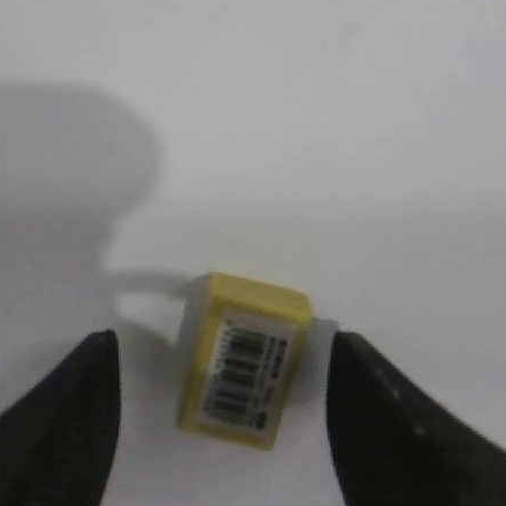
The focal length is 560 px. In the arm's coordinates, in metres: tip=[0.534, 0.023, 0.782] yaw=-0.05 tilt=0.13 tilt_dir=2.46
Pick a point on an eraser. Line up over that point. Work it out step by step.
Eraser: at (245, 359)
Spot straight below the gripper: (220, 370)
Gap right in the image ≈ 0.006 m
Gap up in the image ≈ 0.007 m
Image right, in the arm's axes = (cos(yaw), sin(yaw)) = (cos(-0.05), sin(-0.05)) = (0.999, -0.050)
Image up, in the arm's axes = (-sin(yaw), cos(yaw)) = (0.050, 0.999)
Move = gap right × image right + gap up × image up = 0.006 × (0.999, -0.050) + 0.007 × (0.050, 0.999) = (0.006, 0.007) m
Goal = tip + move = (0.534, 0.023) + (0.006, 0.007) = (0.540, 0.030) m
Length of the move = √(0.006² + 0.007²) = 0.009 m
Lined up before the move (within 0.02 m)? 0.009 < 0.02, so yes
